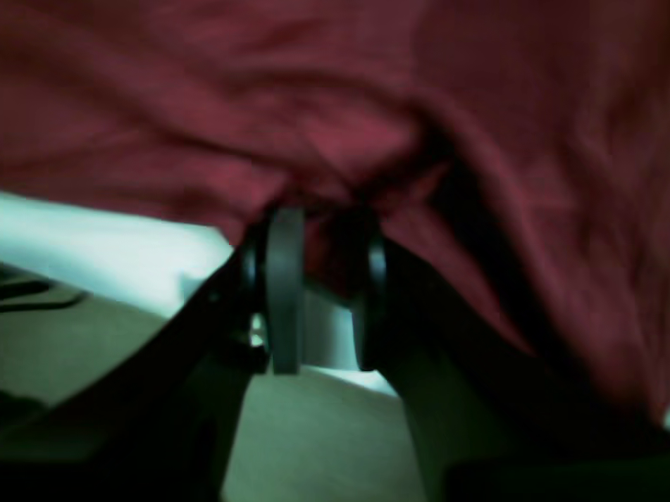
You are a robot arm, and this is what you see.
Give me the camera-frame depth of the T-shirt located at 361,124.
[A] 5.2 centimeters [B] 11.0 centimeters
B
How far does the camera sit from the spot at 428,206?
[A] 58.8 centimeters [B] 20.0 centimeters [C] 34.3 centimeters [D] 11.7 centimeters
D
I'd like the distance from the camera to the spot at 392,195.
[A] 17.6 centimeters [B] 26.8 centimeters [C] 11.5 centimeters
C
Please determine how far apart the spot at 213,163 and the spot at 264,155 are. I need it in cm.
1.6 centimeters
